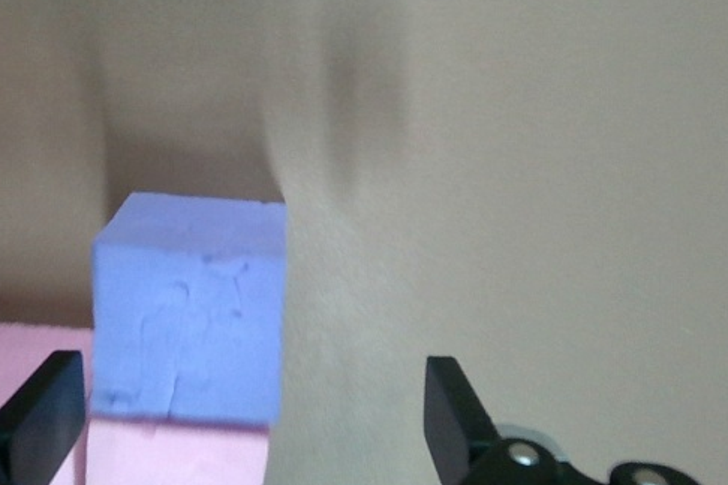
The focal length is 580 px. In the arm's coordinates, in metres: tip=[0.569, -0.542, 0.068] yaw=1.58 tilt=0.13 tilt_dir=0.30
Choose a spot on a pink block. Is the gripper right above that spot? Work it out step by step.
Pink block: pixel (176, 470)
Where the gripper would land: (256, 357)
Gap right in the image ≈ -0.028 m
Gap up in the image ≈ -0.040 m
Image right, in the arm's axes = (cos(yaw), sin(yaw)) = (cos(1.58), sin(1.58)) = (-0.009, 1.000)
Image up, in the arm's axes = (-sin(yaw), cos(yaw)) = (-1.000, -0.009)
Move = gap right · image right + gap up · image up = -0.028 · (-0.009, 1.000) + (-0.040) · (-1.000, -0.009) = (0.040, -0.028) m
Target = tip + move = (0.569, -0.542) + (0.040, -0.028) = (0.609, -0.570) m
Length of the move = √(0.040² + (-0.028)²) = 0.049 m
Lined up (within 0.02 m)? 0.049 ≥ 0.02, so no
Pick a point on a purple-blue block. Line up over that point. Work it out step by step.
Purple-blue block: pixel (190, 307)
Where the gripper would land: (256, 357)
Gap right in the image ≈ -0.020 m
Gap up in the image ≈ 0.017 m
Image right, in the arm's axes = (cos(yaw), sin(yaw)) = (cos(1.58), sin(1.58)) = (-0.009, 1.000)
Image up, in the arm's axes = (-sin(yaw), cos(yaw)) = (-1.000, -0.009)
Move = gap right · image right + gap up · image up = -0.020 · (-0.009, 1.000) + 0.017 · (-1.000, -0.009) = (-0.017, -0.020) m
Target = tip + move = (0.569, -0.542) + (-0.017, -0.020) = (0.552, -0.562) m
Length of the move = √((-0.017)² + (-0.020)²) = 0.026 m
Already lined up (within 0.02 m)? 0.026 ≥ 0.02, so no
